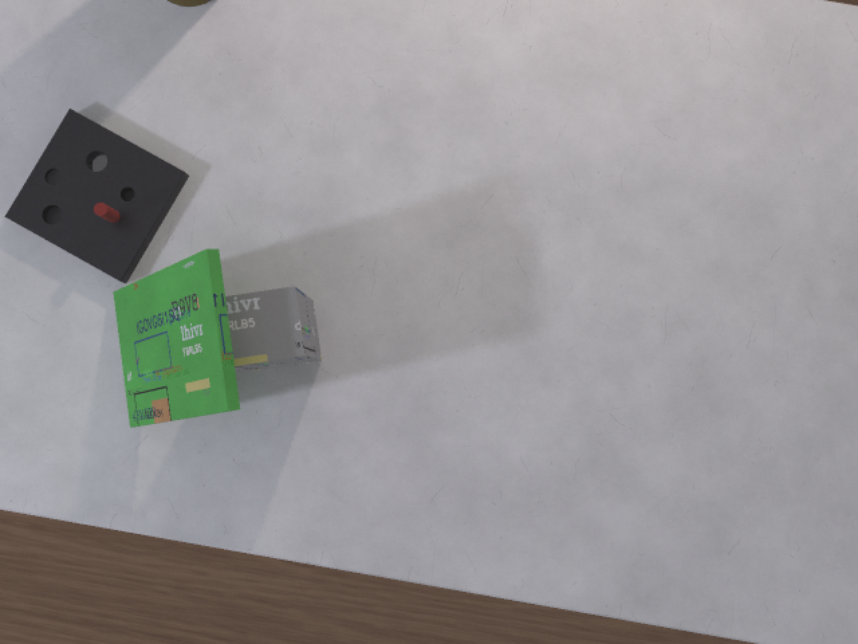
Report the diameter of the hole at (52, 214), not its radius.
0.015 m.
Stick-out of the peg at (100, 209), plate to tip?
0.027 m.
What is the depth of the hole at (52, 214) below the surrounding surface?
0.007 m.
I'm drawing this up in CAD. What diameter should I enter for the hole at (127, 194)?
0.011 m.
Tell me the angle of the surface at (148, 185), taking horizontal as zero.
0 degrees.
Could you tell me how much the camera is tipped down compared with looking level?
86 degrees.
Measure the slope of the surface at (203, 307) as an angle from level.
48 degrees.
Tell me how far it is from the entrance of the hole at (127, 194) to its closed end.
0.011 m.
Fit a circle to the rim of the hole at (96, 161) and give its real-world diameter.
0.017 m.
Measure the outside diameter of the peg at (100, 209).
0.010 m.
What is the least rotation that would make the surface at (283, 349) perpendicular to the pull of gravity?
0 degrees.
